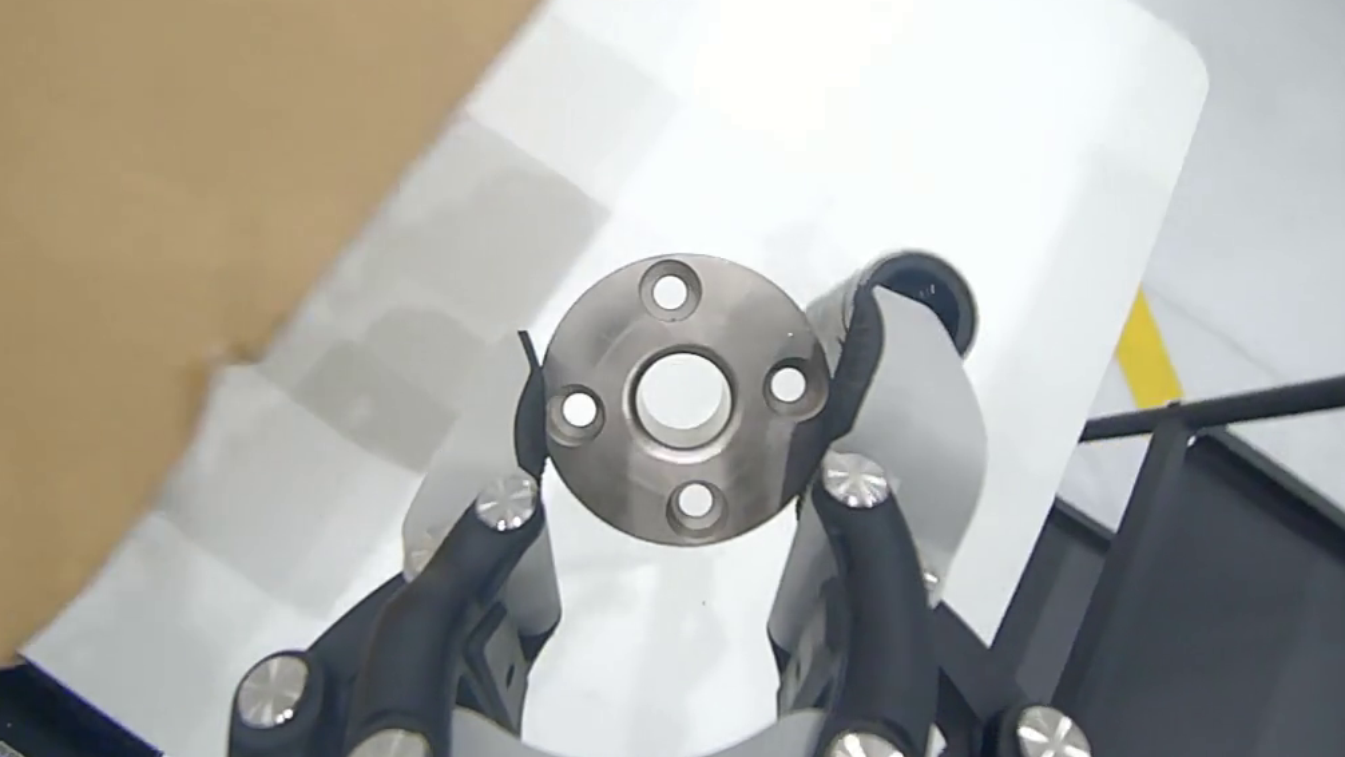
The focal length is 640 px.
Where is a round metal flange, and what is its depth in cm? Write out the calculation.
Location: (698, 480)
Endpoints: (678, 256), (697, 543)
Size in pixels = √((697 − 678)² + (543 − 256)²) = 288 px
Real size ≈ 5.2 cm
Distance = focal length × real size ÷ size in pixels = 640 × 5.2 ÷ 288 = 11.6 cm
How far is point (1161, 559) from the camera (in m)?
0.522
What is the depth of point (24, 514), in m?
0.117
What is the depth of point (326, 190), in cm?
13.9
